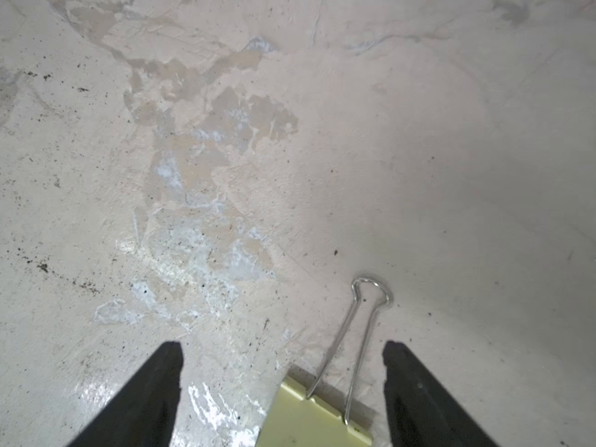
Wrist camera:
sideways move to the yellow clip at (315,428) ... 1.6 cm right
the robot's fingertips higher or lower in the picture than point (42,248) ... lower
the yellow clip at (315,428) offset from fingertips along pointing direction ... 3.1 cm
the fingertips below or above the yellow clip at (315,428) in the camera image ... above
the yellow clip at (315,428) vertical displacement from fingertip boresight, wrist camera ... 9.2 cm down
